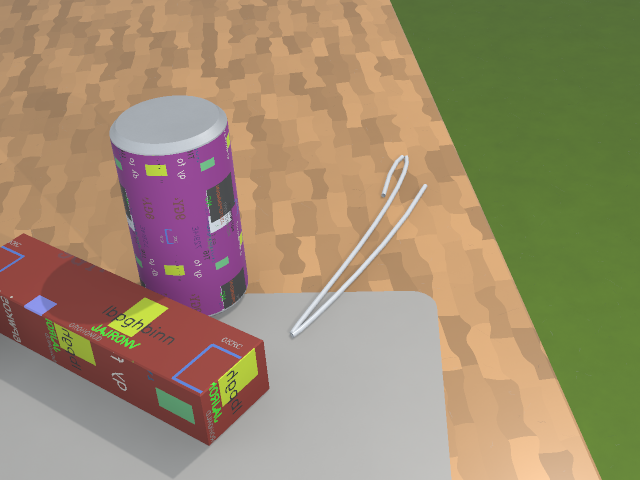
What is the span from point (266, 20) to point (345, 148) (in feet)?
0.94

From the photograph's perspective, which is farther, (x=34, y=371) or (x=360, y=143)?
(x=360, y=143)

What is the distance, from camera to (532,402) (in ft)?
1.65

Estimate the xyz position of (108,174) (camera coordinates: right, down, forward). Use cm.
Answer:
(-16.2, -5.0, 72.9)

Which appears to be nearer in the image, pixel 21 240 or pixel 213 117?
pixel 213 117

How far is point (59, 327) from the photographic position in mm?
524

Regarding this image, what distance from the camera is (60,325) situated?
522 mm

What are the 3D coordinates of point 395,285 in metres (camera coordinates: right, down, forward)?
(0.047, 0.028, 0.592)

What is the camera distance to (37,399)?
1.728 ft

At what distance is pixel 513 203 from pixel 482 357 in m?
1.26

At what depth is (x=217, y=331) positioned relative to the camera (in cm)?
50.9

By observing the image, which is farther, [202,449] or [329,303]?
[329,303]

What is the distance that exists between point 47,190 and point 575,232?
3.798 ft

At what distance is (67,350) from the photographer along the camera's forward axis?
20.95 inches

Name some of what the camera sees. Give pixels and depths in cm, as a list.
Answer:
- can [182, 201]: 52.3 cm

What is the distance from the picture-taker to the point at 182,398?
1.577 feet

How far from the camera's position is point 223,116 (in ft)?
1.75

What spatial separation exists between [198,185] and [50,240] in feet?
0.60
